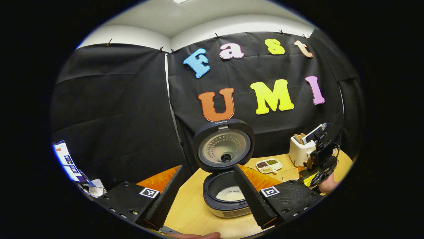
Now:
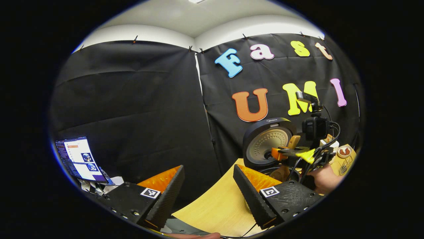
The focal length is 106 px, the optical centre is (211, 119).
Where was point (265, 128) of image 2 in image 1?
[213, 131]
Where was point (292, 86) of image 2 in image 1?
[261, 85]
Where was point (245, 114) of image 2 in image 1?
[211, 114]
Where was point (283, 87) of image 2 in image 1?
[251, 86]
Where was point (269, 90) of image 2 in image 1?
[236, 89]
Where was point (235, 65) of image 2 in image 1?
[203, 65]
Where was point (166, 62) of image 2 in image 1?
[136, 64]
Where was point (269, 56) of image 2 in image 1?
[239, 55]
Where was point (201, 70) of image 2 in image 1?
[170, 71]
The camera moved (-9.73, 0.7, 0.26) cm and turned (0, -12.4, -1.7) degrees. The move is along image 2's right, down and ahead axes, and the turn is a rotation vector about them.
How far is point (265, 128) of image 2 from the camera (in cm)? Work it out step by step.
Match in image 1: (213, 131)
Lens distortion: too large to triangulate
Depth by eye: about 29.9 cm
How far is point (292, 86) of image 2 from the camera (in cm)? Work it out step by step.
Match in image 1: (261, 85)
Lens distortion: too large to triangulate
Depth by eye: about 62.3 cm
